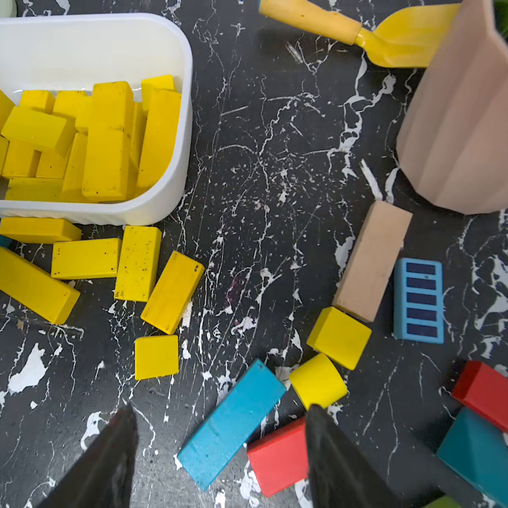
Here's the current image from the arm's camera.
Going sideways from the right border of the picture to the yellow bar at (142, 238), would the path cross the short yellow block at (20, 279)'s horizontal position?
no
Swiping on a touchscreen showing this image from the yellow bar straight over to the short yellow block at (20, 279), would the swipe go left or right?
left
